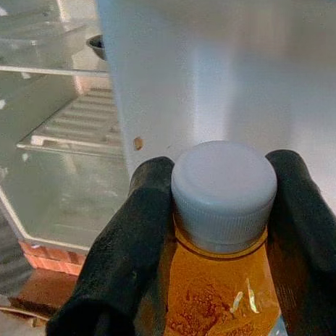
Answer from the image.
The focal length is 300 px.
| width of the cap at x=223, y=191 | 2.6 cm |
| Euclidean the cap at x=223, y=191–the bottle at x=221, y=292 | 3.8 cm |
